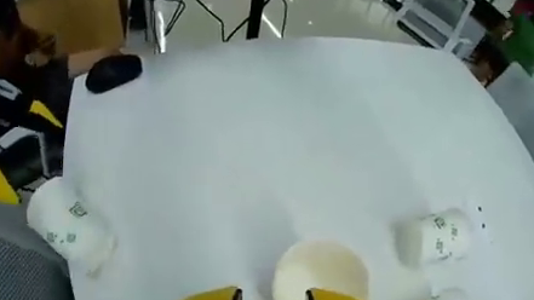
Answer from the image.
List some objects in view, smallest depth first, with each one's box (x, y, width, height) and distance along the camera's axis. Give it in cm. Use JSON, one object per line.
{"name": "white paper cup", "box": [395, 209, 78, 58], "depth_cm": 23.9}
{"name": "black computer mouse", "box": [85, 54, 58, 39], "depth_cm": 32.9}

